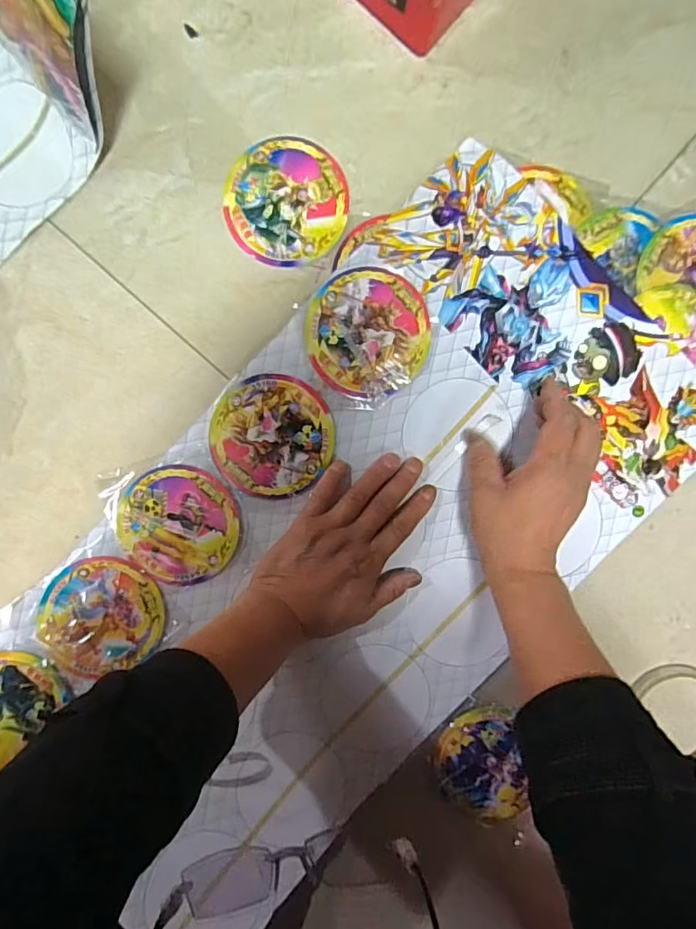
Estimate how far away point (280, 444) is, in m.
0.399
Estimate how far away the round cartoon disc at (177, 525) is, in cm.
41.0
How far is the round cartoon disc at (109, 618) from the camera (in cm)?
41.2
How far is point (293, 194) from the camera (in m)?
0.396
